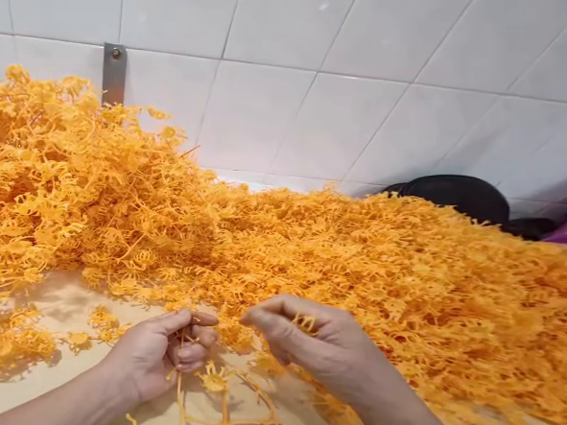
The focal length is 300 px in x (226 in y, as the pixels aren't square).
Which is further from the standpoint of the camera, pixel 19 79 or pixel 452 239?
pixel 452 239

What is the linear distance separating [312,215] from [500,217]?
1.224ft

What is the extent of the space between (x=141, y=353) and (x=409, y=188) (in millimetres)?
623

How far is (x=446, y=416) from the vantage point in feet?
1.067

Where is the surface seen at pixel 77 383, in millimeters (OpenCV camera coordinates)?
(-126, 152, 149)

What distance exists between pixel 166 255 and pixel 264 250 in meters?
0.120

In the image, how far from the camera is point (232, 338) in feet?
0.963

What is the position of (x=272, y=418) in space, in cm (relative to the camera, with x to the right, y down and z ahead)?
(0.1, 22.3, 23.4)

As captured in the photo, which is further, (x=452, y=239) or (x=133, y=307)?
(x=452, y=239)

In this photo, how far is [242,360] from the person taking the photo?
0.284 meters

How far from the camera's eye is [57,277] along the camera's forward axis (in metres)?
0.280

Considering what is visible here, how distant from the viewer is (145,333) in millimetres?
198

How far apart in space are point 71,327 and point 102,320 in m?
0.032

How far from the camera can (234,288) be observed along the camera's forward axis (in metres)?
0.332

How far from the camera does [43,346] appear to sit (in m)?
0.177

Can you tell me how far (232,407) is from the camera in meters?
0.230

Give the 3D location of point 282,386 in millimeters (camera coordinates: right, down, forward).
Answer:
(8, 211, 273)

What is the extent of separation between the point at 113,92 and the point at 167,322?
472mm

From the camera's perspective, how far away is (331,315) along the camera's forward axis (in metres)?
0.230

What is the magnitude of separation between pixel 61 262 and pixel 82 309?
82 mm
